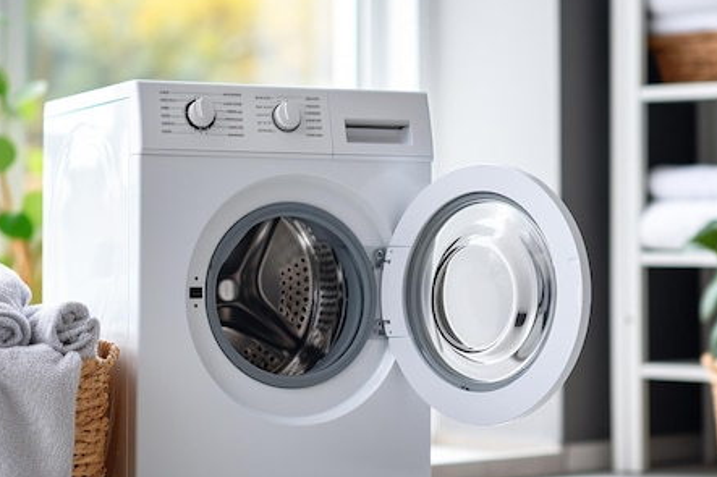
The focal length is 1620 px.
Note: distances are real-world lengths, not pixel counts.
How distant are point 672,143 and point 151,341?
1.71 meters

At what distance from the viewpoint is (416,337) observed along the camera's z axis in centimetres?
245

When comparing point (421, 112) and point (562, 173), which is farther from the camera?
point (562, 173)

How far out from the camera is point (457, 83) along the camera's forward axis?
3.62 m

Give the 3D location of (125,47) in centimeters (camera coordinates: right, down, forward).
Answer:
(-73, -60, 509)

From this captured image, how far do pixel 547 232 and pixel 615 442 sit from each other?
1.29 meters

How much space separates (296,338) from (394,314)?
0.59 ft

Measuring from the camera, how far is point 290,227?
2.56 metres

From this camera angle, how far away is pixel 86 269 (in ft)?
8.38

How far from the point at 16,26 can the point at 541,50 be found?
1.12 meters

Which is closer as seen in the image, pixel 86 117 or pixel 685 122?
pixel 86 117

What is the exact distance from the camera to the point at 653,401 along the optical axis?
3.64 m

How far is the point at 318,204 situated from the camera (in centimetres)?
249

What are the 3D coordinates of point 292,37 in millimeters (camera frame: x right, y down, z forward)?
(-157, -476, 3842)

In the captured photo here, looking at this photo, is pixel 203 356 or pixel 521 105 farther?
pixel 521 105

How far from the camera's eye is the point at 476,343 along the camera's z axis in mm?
2415

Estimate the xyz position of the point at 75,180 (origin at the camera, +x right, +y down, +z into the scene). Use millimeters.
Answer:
(-452, -93, 2594)

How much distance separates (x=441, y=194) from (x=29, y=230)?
3.02 ft

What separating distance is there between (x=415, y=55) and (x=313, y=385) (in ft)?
4.37

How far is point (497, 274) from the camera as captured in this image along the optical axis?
7.84 feet

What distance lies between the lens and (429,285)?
247cm
